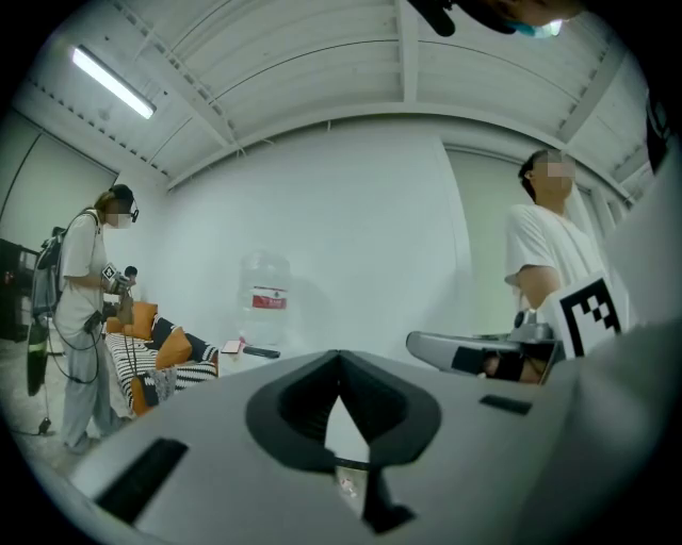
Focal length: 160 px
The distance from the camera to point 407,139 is 103.0cm.
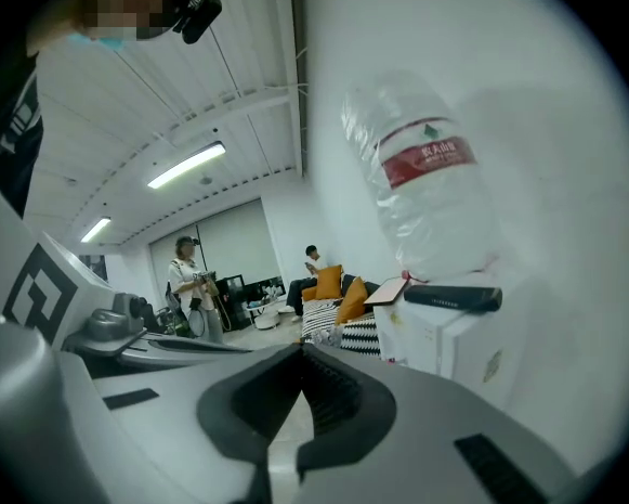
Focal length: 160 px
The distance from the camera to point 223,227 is 335.1cm.
